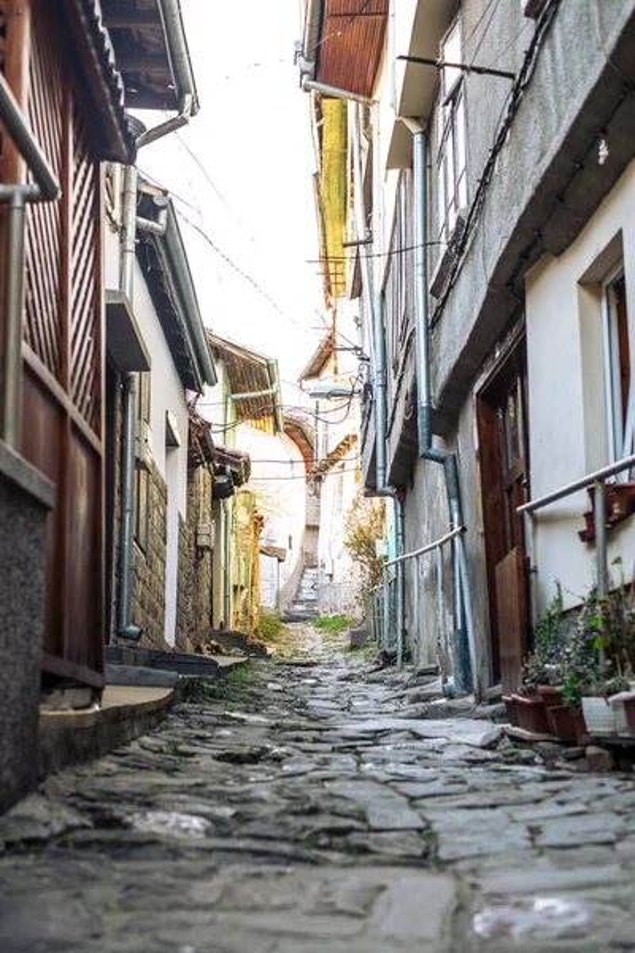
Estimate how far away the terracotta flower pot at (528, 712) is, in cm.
468.8
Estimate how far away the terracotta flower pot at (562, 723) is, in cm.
443.8
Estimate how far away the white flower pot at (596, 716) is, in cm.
400.4
